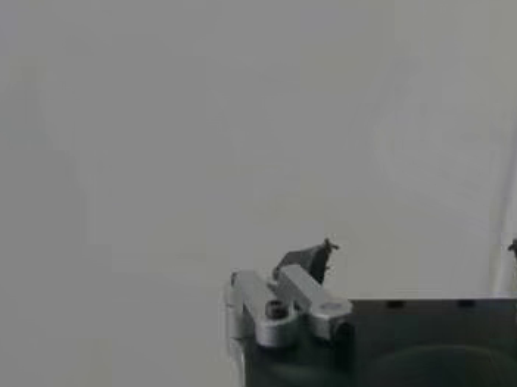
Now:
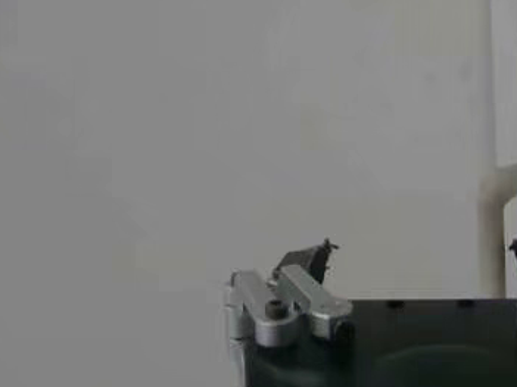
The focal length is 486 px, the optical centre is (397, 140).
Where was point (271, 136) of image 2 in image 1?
[318, 145]
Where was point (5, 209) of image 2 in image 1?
[72, 149]
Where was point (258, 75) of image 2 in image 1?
[320, 91]
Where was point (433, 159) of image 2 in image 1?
[451, 201]
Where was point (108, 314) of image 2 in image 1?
[133, 264]
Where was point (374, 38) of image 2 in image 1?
[427, 85]
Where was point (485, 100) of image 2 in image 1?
[508, 162]
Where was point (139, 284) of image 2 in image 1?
[168, 245]
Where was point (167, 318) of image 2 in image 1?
[184, 281]
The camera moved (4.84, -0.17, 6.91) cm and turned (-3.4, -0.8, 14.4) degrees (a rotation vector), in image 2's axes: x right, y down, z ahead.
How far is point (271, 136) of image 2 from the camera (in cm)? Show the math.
Same point in image 1: (318, 145)
Lens distortion: small
With the camera's turn undone = (318, 145) rotated by (3.4, 0.8, -14.4) degrees = (325, 135)
Parallax in x = 325 - 271 = 54 px
Pixels from centre = 325 - 397 = -72 px
Depth = (focal length × move right - pixels from centre × move ahead) / parallax = (486 × 4.84 - (-72) × 6.91) / 54 = (2352.24 - (-497.52)) / 54 = 2849.76 / 54 = 52.8 cm
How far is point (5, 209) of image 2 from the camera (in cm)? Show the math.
Same point in image 1: (72, 149)
Lens distortion: too large to triangulate
Depth by eye ≈ 50.7 cm
